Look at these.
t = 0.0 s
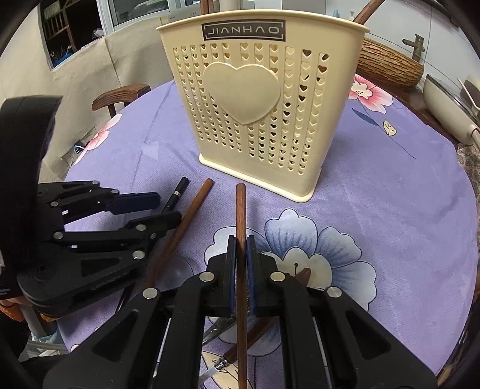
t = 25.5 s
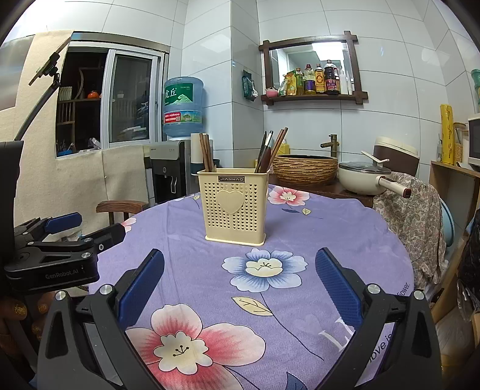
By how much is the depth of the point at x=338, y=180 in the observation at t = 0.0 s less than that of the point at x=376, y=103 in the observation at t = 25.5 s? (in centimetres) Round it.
71 cm

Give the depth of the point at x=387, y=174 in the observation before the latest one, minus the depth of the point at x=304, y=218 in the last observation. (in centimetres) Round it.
-34 cm

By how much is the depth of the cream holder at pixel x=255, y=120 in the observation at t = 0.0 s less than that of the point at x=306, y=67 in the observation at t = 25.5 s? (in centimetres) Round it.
91 cm

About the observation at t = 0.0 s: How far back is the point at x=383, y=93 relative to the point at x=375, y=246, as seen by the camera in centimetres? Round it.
About 15 cm

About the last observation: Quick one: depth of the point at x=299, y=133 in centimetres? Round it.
About 126 cm

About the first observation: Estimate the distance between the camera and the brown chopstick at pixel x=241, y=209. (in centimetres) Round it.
About 14 cm

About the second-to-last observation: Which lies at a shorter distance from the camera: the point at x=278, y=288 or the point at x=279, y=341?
The point at x=278, y=288

